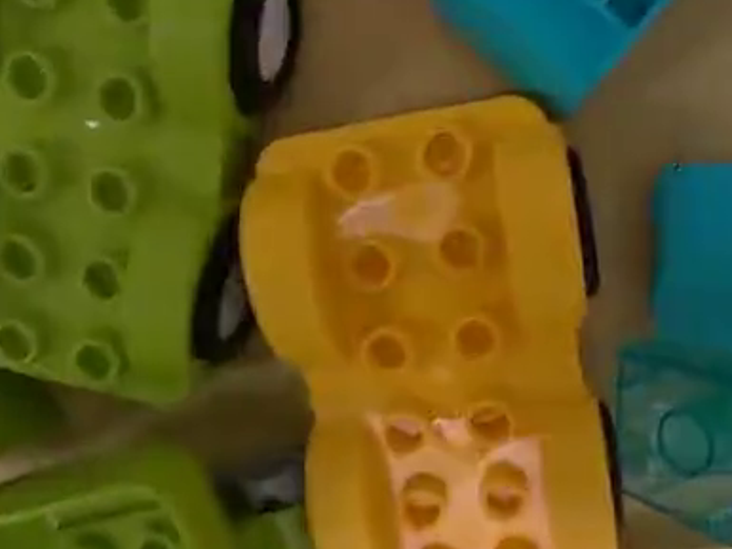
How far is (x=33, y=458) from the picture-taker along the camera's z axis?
17.8 centimetres

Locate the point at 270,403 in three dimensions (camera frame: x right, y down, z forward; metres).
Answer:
(-0.021, 0.029, 0.167)

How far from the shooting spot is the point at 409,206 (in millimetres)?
130

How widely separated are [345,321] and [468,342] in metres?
0.022

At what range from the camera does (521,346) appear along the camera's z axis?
0.130 m

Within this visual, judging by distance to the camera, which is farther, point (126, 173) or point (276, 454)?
point (276, 454)

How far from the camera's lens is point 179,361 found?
0.462ft

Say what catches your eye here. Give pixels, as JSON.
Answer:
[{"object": "see-through teal block", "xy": [727, 439]}]

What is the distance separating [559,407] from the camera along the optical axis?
0.434 ft

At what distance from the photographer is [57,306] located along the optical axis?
0.148m

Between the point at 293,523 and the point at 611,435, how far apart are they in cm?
6.5

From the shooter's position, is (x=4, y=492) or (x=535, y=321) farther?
(x=4, y=492)

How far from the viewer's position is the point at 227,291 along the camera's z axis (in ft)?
0.479

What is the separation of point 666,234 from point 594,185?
0.020 meters

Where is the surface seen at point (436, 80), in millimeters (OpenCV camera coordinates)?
(14, -38, 149)

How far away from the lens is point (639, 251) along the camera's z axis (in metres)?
0.146

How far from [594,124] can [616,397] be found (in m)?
0.055

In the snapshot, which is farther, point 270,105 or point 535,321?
point 270,105
